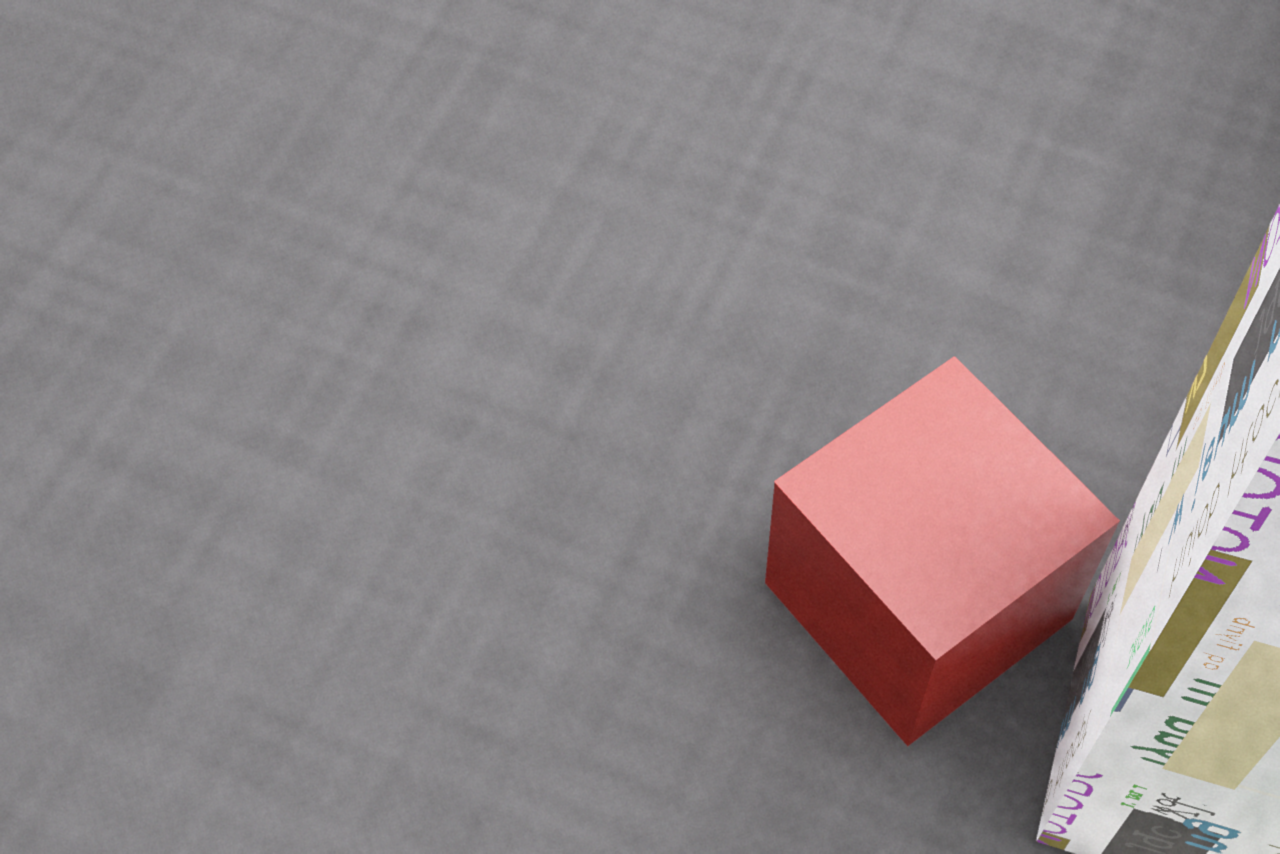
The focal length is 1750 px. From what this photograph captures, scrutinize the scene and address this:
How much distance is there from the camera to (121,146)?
1.212 feet

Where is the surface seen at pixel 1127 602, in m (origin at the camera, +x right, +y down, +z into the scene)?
(0.071, 0.025, 0.254)

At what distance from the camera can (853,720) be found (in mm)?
303

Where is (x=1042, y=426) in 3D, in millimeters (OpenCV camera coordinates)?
(76, 0, 331)

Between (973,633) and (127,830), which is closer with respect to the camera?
(973,633)

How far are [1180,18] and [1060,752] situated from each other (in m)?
0.176

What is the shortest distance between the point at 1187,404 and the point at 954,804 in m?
0.085

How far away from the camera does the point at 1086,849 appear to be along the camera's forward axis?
0.285 m

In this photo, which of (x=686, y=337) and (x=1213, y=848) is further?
(x=686, y=337)

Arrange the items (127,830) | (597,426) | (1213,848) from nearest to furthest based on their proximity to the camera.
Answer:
1. (1213,848)
2. (127,830)
3. (597,426)

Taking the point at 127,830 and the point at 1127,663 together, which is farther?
the point at 127,830

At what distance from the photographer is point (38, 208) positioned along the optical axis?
0.362 metres

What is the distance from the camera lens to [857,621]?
286mm

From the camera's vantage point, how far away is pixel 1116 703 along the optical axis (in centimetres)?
23.6

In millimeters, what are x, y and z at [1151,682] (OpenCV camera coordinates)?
(66, 33, 226)

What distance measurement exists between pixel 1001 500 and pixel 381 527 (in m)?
0.114

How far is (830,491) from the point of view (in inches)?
11.07

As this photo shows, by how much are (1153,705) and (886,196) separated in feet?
0.503

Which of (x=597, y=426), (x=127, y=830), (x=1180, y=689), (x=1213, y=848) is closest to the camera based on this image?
(x=1180, y=689)

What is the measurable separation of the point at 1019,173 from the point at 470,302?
0.116 meters

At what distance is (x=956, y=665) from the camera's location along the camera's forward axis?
27.8 centimetres

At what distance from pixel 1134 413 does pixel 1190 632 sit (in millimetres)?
127

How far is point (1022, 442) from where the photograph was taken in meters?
0.285
